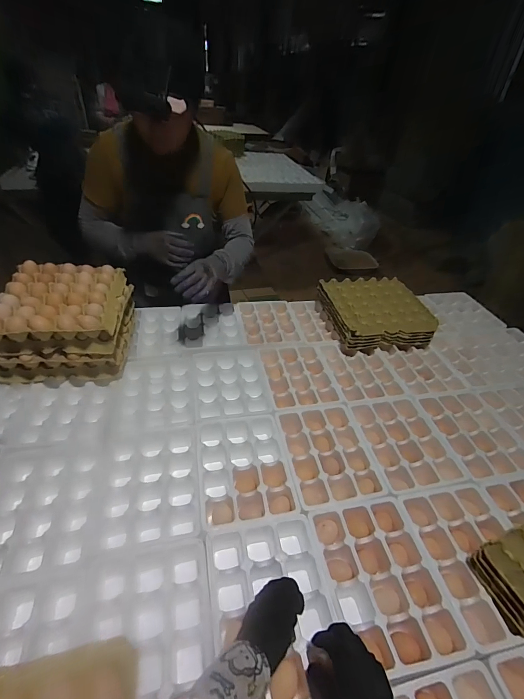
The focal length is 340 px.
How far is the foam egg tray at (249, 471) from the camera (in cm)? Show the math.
Edges: (234, 419), (253, 520)
Real size ≈ 21.7 cm
Size in pixels = √((253 − 234)² + (520 − 419)²) = 103 px
Depth = focal length × real size / size in pixels = 340 × 21.7 / 103 = 71.6 cm
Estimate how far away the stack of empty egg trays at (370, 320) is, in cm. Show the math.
Edges: (327, 319), (432, 313)
Real size ≈ 34.4 cm
Size in pixels = √((432 − 327)² + (319 − 313)²) = 105 px
Depth = focal length × real size / size in pixels = 340 × 34.4 / 105 = 111.4 cm
